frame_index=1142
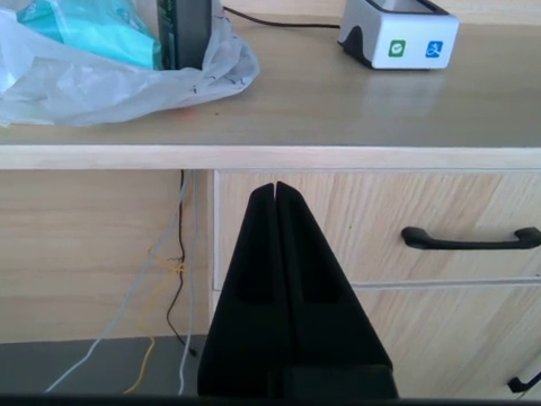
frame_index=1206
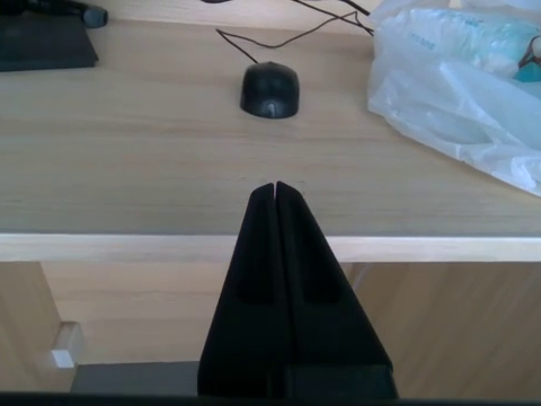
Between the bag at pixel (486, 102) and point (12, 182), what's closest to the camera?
point (12, 182)

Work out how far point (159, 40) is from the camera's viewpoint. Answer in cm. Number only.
46.7

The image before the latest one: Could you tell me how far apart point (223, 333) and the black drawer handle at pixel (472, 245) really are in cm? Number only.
32.4

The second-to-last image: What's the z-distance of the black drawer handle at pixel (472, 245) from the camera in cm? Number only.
33.4

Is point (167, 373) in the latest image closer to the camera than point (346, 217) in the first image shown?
no

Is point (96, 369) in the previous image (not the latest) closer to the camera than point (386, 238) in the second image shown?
no

